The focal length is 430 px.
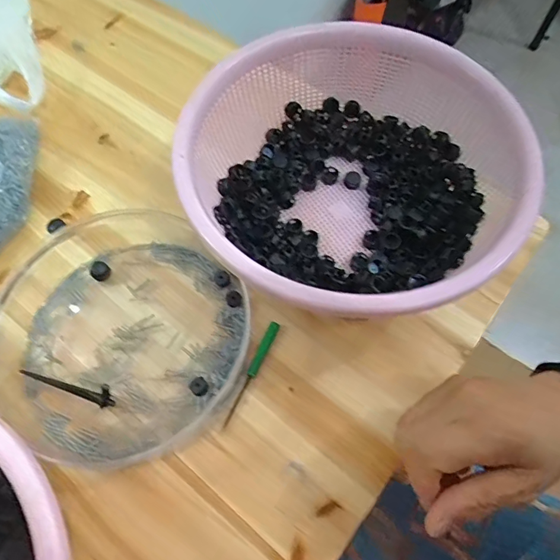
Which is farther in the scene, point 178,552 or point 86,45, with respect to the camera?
point 86,45

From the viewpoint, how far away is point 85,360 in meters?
0.36

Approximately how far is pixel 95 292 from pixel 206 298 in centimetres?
10.4

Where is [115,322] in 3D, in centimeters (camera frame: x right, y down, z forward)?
(-14.6, 3.7, 38.1)

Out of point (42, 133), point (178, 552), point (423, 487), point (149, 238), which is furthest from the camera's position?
point (42, 133)

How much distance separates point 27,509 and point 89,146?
0.36 m

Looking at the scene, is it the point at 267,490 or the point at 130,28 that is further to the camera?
the point at 130,28

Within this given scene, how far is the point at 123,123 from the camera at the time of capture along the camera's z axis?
0.48 metres

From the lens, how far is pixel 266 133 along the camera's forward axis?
1.466ft

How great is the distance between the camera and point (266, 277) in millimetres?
285

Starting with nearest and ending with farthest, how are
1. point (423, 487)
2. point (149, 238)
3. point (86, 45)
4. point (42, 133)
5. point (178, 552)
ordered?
1. point (423, 487)
2. point (178, 552)
3. point (149, 238)
4. point (42, 133)
5. point (86, 45)

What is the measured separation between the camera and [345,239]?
40.6 centimetres

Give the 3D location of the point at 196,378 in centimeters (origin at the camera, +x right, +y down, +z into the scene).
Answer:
(-6.7, 7.9, 34.5)

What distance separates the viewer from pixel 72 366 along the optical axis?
0.36 meters

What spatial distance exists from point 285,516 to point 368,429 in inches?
3.51

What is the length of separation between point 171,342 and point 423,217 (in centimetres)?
25.0

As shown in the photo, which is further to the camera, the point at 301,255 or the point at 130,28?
the point at 130,28

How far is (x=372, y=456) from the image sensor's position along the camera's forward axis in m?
0.33

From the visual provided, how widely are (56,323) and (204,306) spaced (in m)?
0.13

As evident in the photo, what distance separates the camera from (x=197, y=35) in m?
0.54

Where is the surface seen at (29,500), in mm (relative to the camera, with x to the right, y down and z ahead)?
(-135, 119, 234)

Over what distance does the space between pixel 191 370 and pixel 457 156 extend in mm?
314

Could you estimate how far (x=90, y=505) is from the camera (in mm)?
325
